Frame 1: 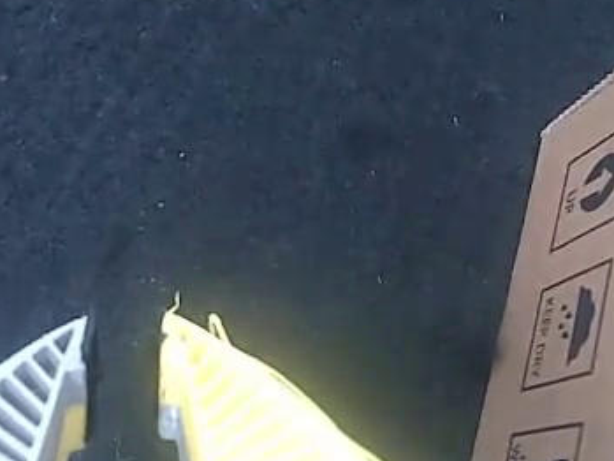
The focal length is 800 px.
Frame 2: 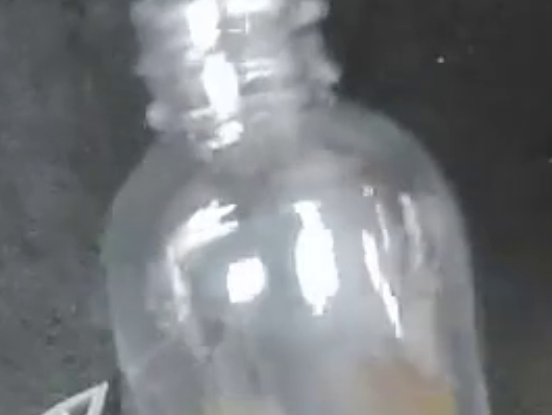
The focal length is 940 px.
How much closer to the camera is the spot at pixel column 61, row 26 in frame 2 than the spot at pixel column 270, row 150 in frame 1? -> 2.5 in.
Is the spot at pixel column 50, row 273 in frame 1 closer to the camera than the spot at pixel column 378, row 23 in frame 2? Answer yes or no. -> No.
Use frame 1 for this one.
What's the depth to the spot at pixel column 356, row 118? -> 7.8 in.
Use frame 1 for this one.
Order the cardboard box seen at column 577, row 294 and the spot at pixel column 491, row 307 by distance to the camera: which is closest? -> The cardboard box seen at column 577, row 294.
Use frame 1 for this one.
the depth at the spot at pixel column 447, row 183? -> 7.8 in.
